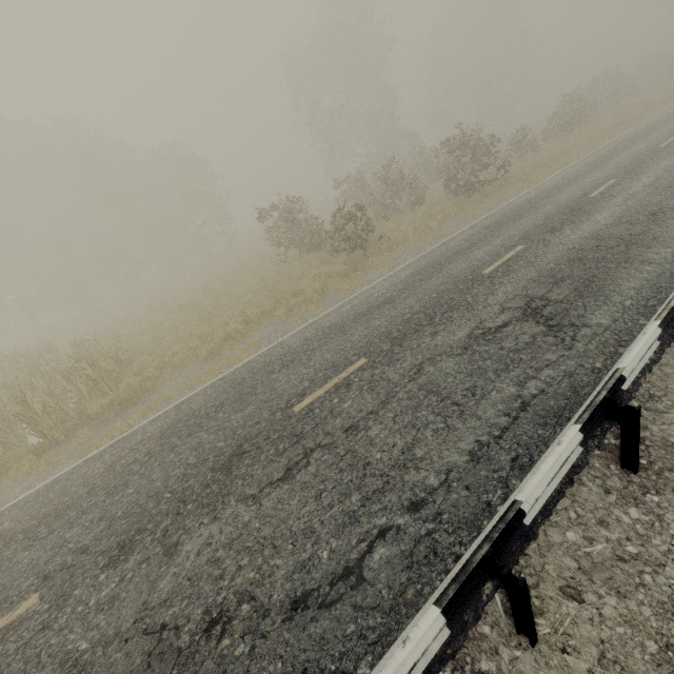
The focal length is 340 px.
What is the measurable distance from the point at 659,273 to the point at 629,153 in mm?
12209

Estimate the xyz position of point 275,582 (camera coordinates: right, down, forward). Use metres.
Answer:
(-0.64, 2.57, 3.53)

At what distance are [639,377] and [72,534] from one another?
848cm

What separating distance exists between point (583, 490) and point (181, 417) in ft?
23.6

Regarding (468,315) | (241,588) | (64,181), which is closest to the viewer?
(241,588)

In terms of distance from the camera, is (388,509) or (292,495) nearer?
(388,509)

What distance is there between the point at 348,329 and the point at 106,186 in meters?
32.0

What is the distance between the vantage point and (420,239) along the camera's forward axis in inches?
579

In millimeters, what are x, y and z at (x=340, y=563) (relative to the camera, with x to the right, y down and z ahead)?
(38, 2344, 3480)

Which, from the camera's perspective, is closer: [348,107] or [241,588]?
[241,588]

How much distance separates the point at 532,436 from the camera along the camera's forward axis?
13.3 feet

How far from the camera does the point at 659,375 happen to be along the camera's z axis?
436 centimetres

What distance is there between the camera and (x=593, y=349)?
496cm

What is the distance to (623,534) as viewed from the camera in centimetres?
305

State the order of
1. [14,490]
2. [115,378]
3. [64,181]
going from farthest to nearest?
[64,181]
[115,378]
[14,490]

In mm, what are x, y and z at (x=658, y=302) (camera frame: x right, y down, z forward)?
(5150, -548, 5395)

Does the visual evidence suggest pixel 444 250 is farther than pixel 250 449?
Yes

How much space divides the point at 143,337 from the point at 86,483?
33.5 ft

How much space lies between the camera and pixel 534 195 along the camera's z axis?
44.9 feet

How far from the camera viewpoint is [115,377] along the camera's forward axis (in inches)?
400

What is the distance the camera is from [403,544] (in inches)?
136

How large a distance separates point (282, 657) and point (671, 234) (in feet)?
32.5
